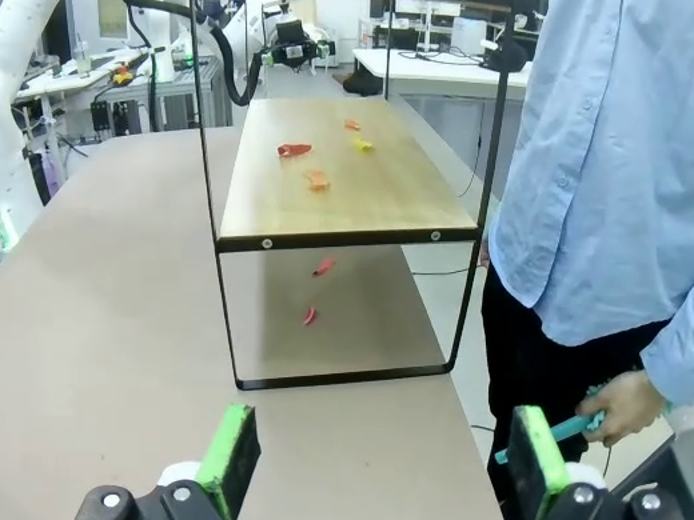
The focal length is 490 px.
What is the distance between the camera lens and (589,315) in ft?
1.586

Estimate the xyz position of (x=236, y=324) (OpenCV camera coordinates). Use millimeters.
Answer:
(-121, 71, 524)

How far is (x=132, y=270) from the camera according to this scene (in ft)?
2.112

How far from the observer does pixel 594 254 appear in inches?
18.12

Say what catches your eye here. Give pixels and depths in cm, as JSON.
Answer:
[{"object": "shelf", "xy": [338, 187], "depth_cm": 40.9}]

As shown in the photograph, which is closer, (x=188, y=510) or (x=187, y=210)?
(x=188, y=510)

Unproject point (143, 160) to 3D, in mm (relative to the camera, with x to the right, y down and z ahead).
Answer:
(-469, -232, 1045)

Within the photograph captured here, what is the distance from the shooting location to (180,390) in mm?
446

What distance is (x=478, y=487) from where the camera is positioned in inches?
13.03

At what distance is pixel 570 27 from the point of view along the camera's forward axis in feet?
1.394

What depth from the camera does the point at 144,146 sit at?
45.12 inches

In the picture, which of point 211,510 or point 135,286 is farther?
point 135,286

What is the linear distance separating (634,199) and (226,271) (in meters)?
0.483

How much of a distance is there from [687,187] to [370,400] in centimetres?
35.4

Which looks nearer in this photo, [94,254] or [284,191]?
[284,191]

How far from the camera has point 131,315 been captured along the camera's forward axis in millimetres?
556

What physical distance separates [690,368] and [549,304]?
0.187 metres

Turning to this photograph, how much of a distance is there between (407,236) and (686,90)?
0.283m
